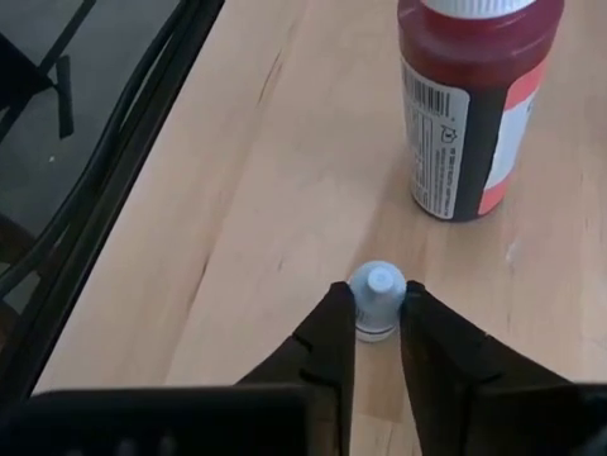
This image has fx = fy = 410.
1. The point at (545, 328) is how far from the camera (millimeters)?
It's 122 mm away.
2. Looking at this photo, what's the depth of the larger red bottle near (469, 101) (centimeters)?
About 9.1 cm from the camera.
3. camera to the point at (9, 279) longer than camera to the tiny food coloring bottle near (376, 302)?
Yes.
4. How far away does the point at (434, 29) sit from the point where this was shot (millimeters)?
It's roughly 82 mm from the lens.
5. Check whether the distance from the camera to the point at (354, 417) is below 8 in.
Yes.
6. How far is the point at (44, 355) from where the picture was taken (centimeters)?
Depth: 16.4 cm.
